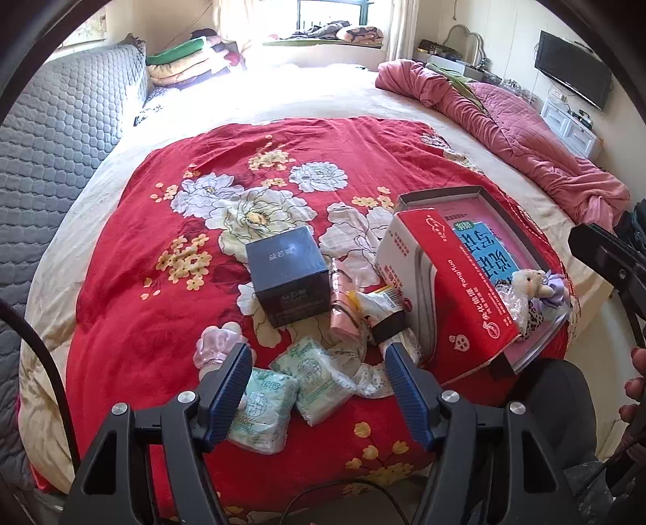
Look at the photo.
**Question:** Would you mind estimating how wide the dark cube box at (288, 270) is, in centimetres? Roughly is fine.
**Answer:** ~7 centimetres.

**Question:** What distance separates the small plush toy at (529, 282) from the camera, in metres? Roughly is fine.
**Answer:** ~0.26 metres.

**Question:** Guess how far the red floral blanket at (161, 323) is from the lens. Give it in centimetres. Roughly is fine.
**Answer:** ~26 centimetres.

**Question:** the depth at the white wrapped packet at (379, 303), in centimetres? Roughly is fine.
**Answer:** ~25 centimetres.

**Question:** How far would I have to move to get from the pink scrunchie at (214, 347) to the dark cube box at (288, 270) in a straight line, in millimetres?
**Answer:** ~108 millimetres.

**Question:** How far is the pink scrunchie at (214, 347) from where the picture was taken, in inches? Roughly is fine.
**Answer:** ~9 inches.

